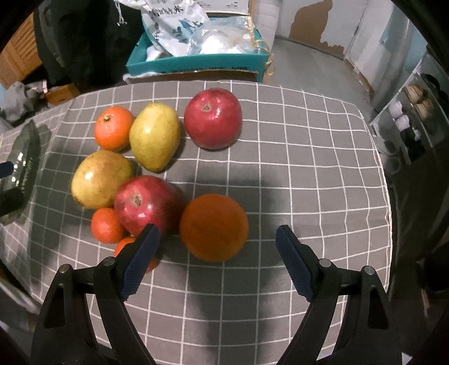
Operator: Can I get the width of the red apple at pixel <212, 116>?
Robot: Approximately 6.6 cm
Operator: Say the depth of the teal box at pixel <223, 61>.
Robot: Approximately 33.0 cm
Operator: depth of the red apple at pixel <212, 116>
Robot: Approximately 17.4 cm
